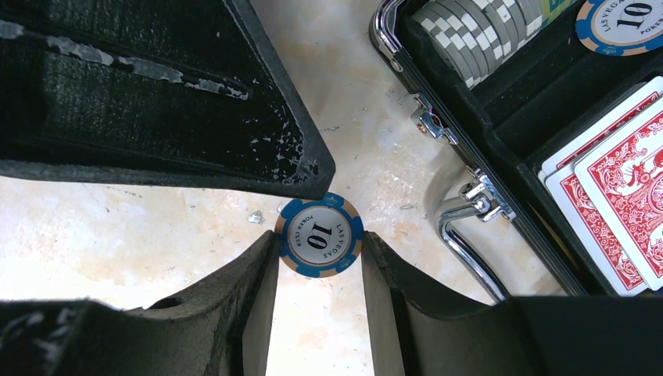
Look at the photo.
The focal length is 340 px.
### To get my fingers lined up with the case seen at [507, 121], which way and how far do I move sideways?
right: 93 mm

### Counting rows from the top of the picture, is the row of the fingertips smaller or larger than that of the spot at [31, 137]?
larger

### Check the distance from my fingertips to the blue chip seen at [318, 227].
5 mm

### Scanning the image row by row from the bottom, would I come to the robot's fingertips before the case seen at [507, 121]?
yep

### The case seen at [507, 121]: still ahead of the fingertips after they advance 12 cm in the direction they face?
nope

